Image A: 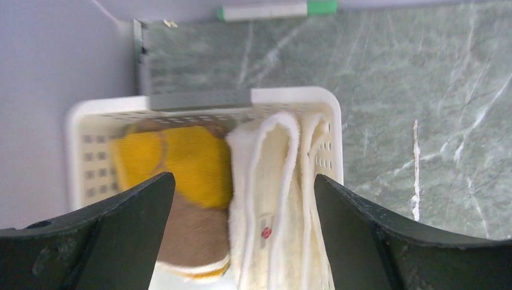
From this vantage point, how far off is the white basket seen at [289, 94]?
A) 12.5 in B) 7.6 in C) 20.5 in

B

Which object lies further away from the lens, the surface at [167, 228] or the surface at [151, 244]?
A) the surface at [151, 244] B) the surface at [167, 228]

B

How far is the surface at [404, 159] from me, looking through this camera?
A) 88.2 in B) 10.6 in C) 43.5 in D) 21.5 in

B

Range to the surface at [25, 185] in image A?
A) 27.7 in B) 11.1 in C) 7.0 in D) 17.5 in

C

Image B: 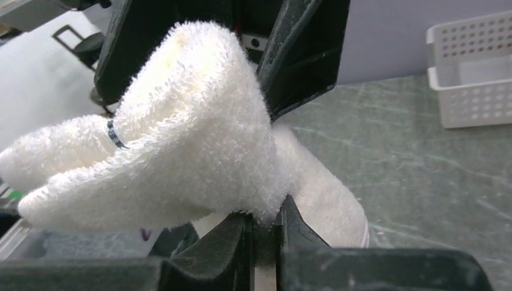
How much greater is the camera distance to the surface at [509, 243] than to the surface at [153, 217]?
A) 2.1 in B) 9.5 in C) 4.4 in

B

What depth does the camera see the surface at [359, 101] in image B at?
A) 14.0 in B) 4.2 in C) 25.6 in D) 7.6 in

C

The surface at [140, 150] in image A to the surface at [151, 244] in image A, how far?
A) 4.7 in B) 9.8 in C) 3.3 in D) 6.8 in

A

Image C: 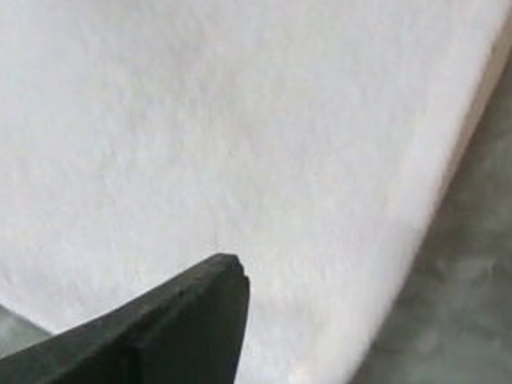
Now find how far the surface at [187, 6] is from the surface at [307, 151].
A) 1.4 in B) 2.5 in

B

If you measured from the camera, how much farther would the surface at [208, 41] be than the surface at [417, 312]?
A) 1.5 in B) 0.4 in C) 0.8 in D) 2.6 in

A

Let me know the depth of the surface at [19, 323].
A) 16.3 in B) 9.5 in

B

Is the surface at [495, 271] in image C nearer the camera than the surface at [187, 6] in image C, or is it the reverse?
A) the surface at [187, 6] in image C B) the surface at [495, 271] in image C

B

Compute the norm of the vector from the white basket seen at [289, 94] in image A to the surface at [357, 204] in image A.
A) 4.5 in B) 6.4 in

A

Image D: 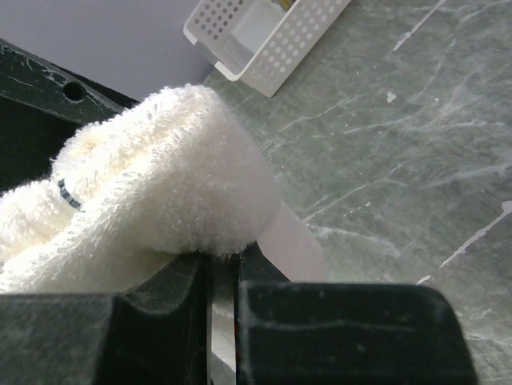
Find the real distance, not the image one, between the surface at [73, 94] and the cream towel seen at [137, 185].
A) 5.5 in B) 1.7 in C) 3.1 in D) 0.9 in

C

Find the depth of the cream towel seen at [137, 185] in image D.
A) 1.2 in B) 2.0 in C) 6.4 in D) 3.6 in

D

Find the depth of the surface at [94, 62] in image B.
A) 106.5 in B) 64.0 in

A

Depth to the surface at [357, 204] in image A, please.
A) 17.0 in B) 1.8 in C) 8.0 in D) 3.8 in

D

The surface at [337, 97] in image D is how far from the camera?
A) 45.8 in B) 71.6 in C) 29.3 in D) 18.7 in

D

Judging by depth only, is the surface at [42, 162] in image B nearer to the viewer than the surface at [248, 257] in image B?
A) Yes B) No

B

